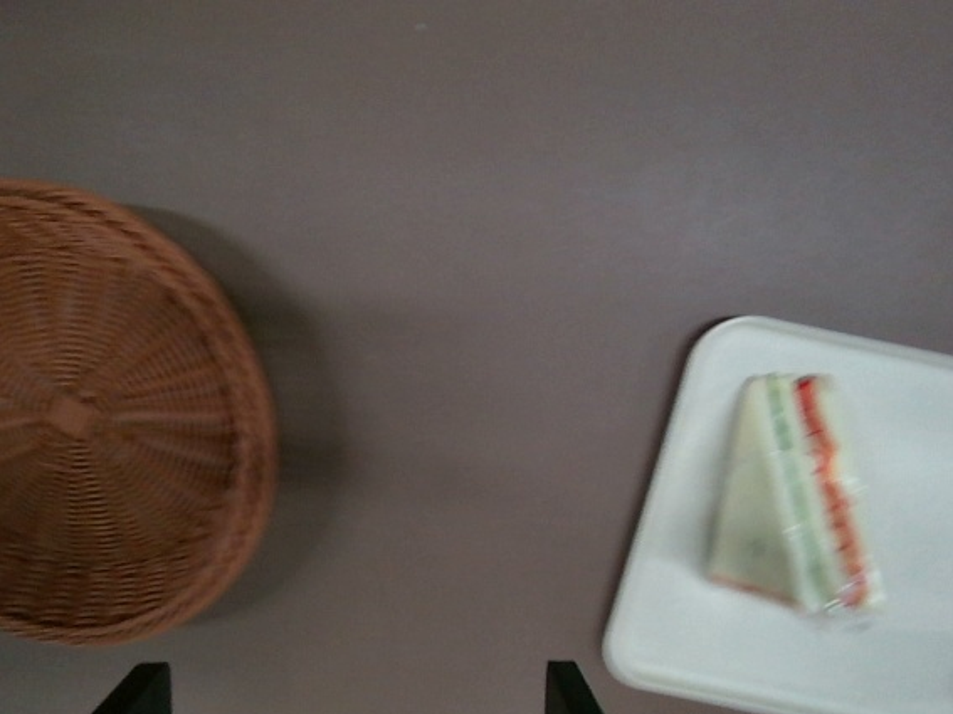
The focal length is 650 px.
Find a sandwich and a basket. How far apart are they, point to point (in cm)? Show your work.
Sandwich: pixel (795, 496), depth ≈ 36.9 cm
Basket: pixel (66, 412), depth ≈ 43.3 cm
Offset in the image plane ≈ 45.5 cm
Depth offset = 43.3 − 36.9 = 6.4 cm
Straight-line distance = √(offset in the image plane² + depth offset²) = √(45.5² + 6.4²) = 45.9 cm
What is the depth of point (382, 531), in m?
0.447
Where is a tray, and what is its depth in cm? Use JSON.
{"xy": [696, 624], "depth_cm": 44.5}
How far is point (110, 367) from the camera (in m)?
0.423
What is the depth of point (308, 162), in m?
0.402
